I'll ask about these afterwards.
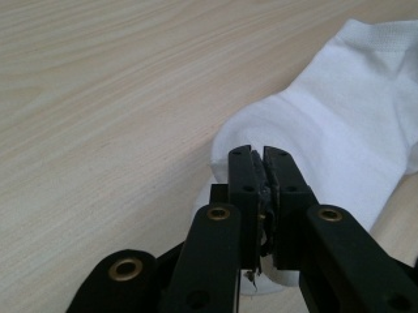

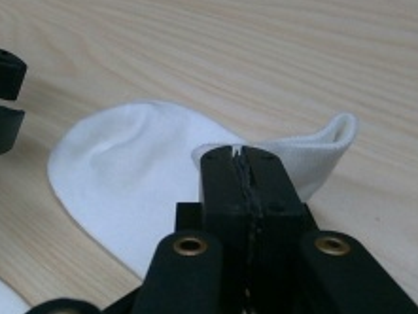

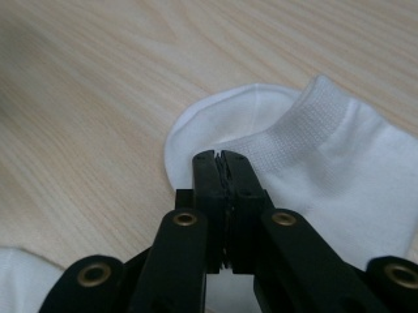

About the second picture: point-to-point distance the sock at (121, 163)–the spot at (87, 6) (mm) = 144
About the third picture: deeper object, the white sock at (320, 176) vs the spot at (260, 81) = spot at (260, 81)
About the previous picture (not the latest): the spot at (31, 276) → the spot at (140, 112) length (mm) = 98
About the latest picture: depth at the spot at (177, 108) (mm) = 136
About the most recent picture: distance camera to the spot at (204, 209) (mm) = 75
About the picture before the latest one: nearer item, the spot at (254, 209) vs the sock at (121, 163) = spot at (254, 209)
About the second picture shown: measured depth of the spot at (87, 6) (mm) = 288
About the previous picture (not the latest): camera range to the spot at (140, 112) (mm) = 223
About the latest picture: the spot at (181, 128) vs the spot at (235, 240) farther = spot at (181, 128)
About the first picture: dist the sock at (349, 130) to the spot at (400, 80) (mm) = 44
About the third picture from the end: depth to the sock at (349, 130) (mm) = 157
